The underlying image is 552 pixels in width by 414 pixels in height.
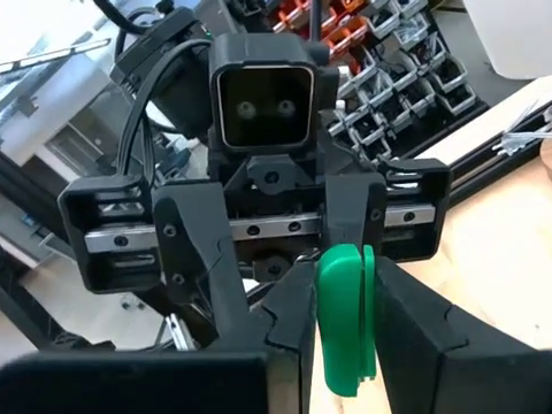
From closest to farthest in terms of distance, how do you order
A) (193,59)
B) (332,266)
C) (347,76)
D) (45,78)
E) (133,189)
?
1. (332,266)
2. (133,189)
3. (193,59)
4. (347,76)
5. (45,78)

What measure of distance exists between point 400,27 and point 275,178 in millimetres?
2034

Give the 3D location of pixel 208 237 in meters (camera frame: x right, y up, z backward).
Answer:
(-0.026, -0.012, -0.149)

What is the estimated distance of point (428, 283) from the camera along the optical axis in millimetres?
465

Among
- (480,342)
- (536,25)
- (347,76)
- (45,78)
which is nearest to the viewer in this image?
(480,342)

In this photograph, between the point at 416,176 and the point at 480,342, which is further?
the point at 416,176

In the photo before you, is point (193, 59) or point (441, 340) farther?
point (193, 59)

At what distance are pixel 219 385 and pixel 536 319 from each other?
41.5 cm

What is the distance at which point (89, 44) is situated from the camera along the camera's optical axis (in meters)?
4.562

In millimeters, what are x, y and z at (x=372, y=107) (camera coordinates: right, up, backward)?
(541, 557, -2054)

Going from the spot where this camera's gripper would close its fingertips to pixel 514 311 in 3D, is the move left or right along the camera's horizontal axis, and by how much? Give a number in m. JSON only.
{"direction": "right", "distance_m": 0.228}

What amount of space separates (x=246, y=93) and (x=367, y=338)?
0.119m

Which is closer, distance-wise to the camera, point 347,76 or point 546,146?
point 546,146

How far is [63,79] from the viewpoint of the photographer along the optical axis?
4.677m

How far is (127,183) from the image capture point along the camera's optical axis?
170 mm

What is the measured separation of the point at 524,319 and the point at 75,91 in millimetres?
5346

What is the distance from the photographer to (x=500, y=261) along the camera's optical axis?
415 mm

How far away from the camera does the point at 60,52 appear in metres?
4.395

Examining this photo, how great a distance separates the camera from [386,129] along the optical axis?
2.106m

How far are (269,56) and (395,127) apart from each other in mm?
2089

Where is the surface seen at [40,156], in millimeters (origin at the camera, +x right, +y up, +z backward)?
(-2886, 615, -4786)

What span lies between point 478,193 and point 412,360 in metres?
0.525

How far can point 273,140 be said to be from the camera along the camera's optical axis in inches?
7.43

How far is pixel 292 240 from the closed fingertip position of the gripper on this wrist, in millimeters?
82

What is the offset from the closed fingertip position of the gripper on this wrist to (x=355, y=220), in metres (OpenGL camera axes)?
(0.015, 0.014, -0.047)

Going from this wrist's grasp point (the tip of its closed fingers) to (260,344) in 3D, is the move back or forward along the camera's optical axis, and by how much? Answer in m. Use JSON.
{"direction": "back", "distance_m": 0.048}

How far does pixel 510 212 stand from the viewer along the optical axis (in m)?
0.456
